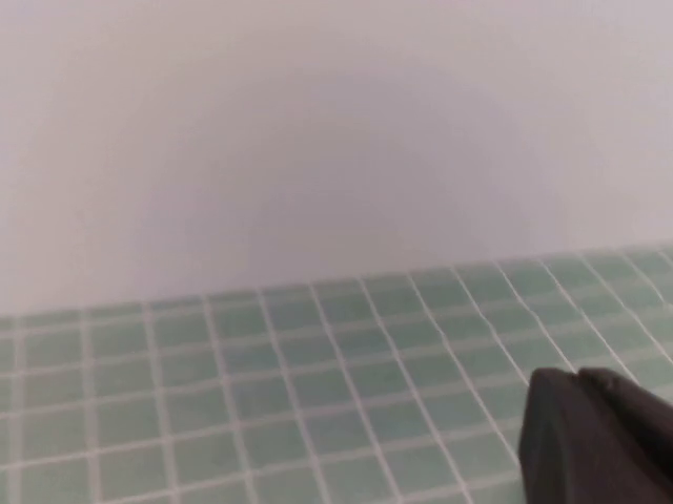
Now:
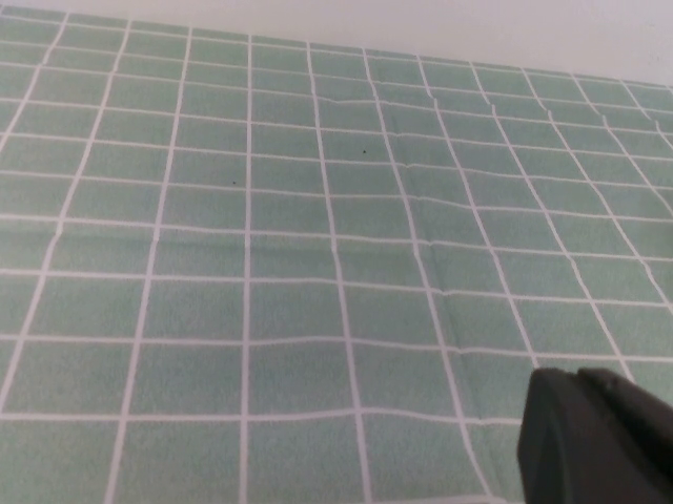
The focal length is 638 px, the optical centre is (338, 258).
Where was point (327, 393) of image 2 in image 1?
out of view
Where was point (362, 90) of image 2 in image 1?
[241, 407]
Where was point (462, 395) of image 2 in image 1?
out of view
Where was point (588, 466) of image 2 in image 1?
on the gripper
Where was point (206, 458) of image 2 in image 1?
out of view
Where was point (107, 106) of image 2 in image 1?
out of view
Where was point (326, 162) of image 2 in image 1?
out of view
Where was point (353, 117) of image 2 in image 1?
[235, 453]
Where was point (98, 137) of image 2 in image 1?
out of view
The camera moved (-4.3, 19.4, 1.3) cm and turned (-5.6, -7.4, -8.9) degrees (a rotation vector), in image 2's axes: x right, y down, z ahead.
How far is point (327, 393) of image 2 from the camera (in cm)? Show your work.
Same point in image 1: out of view, so can't triangulate
Estimated depth ≈ 28.5 cm
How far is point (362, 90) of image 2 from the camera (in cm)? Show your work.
Same point in image 1: (241, 407)
Lens distortion: small
Corrected for the turn = (241, 407) rotated by (5.6, 7.4, 8.9) degrees = (308, 331)
Disparity in y = 331 - 90 = 241 px
Pixels from centre = 331 - 258 = 73 px
Depth = (focal length · move down - pixels from centre · move ahead) / disparity = (638 · 19.4 - 73 · 1.3) / 241 = (12377.2 - 94.9) / 241 = 12282.3 / 241 = 51.0 cm
